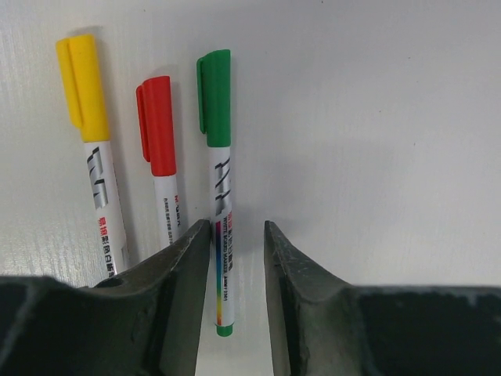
Input: If the image were flipped so that left becomes right, which side of the yellow pen located at (77, 54) would the red-capped pen located at (153, 93) be on, left or right?
1) right
2) left
Output: 2) left
Input: If this photo were mirrored horizontally, would the yellow pen located at (77, 54) appear to the left or right of the dark green cap located at (213, 66)?
1) right
2) left
Output: 1) right
Input: After a quarter turn to the right, which edge would the red-capped pen located at (153, 93) be closer to, the bottom or top?
1) top
2) bottom
Output: 1) top
